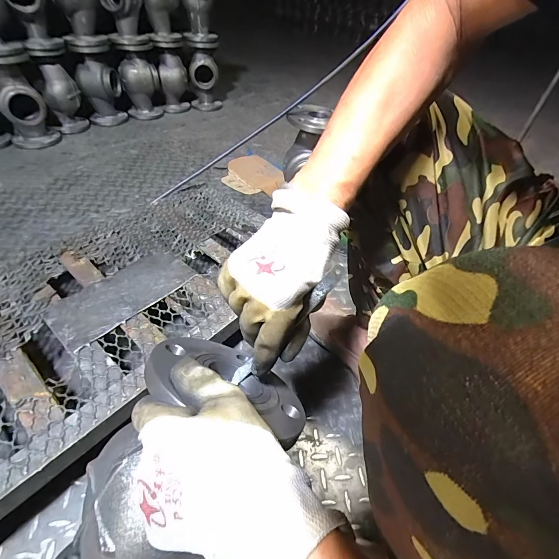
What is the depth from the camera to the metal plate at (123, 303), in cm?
57.2
